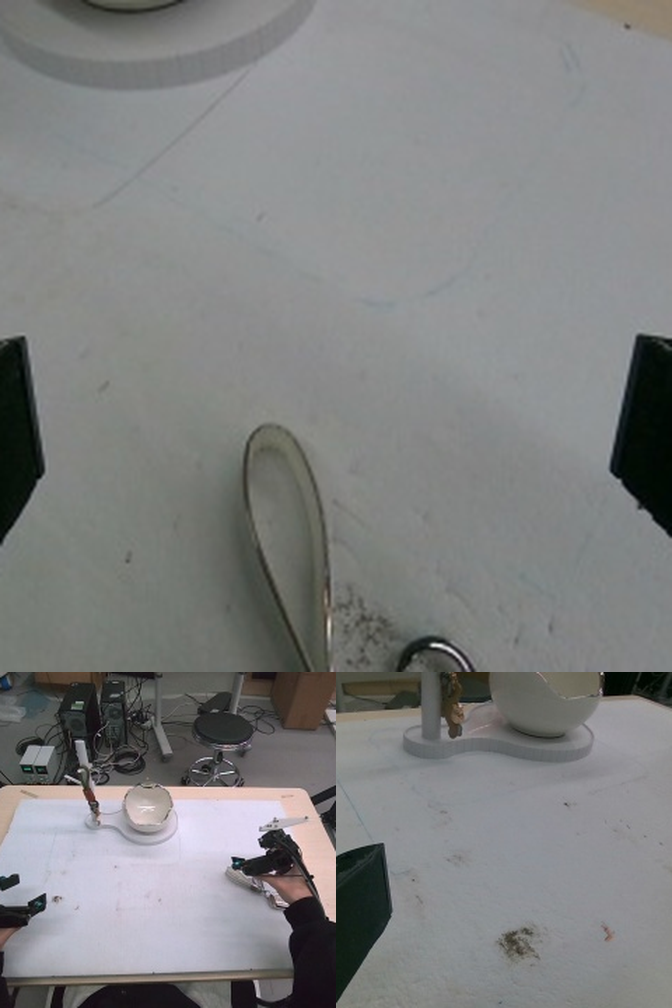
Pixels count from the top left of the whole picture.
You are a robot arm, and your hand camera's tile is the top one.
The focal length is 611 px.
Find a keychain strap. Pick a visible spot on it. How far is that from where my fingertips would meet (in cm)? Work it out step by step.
Where the fingertips would meet: at (308, 370), depth ≈ 11.2 cm
Keychain strap: at (292, 538), depth ≈ 17.7 cm
Ahead = object depth − fingertip depth = 17.7 − 11.2 = 6.5 cm
Right of the fingertips ≈ 0.1 cm
Down from the fingertips ≈ 5.3 cm
Distance = √(ahead² + right² + down²) = √(6.5² + 0.1² + 5.3²) = 8.4 cm
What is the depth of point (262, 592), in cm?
17.0
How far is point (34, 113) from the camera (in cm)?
27.1
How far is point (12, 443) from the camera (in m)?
0.09
